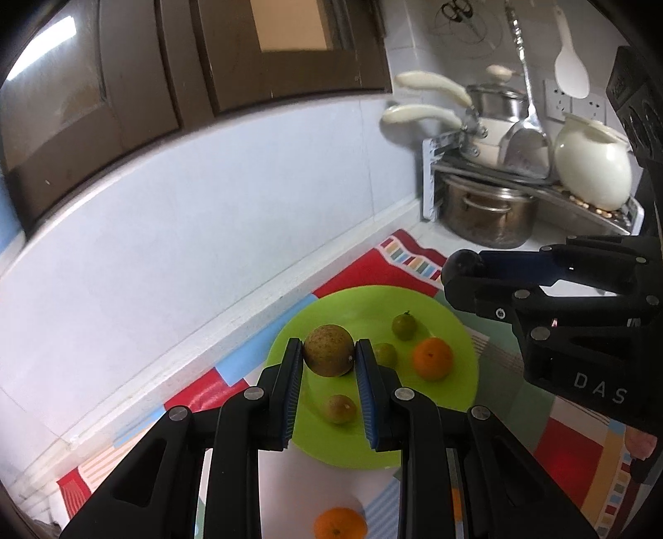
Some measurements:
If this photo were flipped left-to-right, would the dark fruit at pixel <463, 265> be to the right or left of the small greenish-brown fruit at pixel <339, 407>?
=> left
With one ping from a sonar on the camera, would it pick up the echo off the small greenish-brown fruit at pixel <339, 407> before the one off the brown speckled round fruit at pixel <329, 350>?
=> no
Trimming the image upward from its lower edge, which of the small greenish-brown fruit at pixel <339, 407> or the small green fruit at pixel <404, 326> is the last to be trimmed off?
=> the small green fruit
